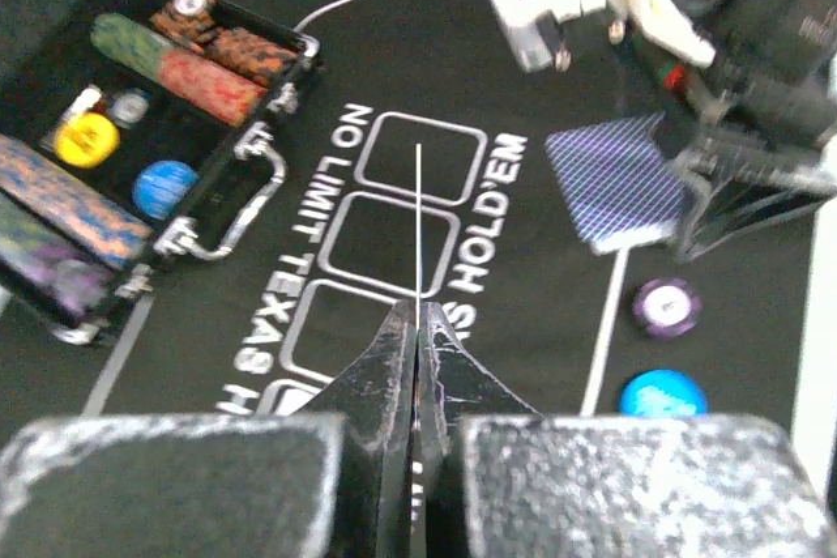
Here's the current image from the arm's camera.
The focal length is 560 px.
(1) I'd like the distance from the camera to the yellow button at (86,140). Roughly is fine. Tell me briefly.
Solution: Roughly 19 inches.
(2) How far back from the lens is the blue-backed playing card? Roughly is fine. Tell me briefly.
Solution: The blue-backed playing card sits about 11 inches away.
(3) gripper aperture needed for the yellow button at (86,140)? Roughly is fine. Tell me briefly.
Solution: I'd say 2 inches.
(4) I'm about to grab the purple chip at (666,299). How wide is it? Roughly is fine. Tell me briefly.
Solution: Looks like 2 inches.
